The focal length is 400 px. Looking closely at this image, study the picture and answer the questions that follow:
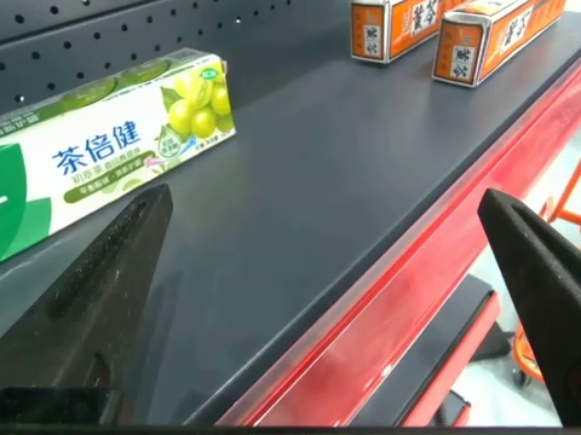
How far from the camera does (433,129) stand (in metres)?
0.23

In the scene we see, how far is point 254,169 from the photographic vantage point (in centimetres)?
20.4

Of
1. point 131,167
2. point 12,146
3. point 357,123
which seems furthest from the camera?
point 357,123

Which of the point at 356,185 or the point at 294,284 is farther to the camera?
the point at 356,185

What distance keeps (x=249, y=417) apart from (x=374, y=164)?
0.448 feet

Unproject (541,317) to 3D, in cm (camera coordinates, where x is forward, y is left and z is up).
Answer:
(9.3, -6.0, -2.4)

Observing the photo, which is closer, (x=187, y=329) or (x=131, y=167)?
(x=187, y=329)

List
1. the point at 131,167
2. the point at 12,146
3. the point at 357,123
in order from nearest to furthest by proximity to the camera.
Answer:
the point at 12,146 < the point at 131,167 < the point at 357,123

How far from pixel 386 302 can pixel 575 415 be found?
0.09 metres

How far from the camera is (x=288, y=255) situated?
169 mm

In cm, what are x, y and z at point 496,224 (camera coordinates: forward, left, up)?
(11.7, -6.2, -0.2)

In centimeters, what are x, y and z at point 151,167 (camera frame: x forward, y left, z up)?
(19.1, 6.6, 2.4)

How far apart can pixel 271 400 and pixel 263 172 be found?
4.34 inches

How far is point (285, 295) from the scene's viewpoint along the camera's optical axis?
0.514 feet

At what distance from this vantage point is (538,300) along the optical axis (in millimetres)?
95

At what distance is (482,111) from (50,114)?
9.35 inches

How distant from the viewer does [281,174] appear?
0.664 feet

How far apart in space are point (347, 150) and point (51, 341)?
0.17 m

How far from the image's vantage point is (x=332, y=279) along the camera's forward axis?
0.16 metres

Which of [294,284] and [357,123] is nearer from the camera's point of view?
[294,284]

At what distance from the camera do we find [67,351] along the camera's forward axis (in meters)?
0.07

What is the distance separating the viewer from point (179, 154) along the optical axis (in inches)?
7.79

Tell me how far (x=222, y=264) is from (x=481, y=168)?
14.6 centimetres
